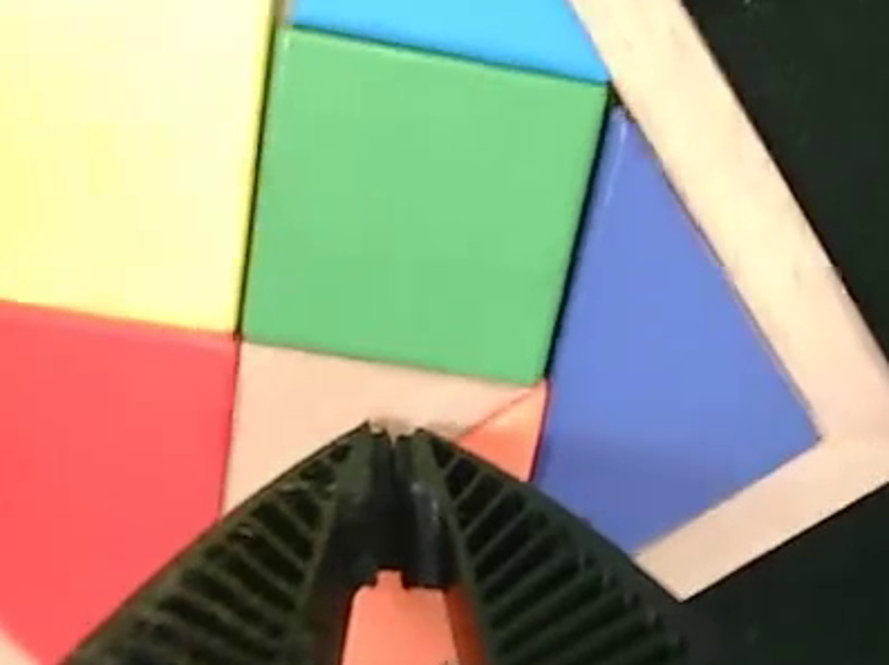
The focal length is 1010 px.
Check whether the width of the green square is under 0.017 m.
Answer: Nope.
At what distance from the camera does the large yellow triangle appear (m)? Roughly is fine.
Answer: 0.11 m.
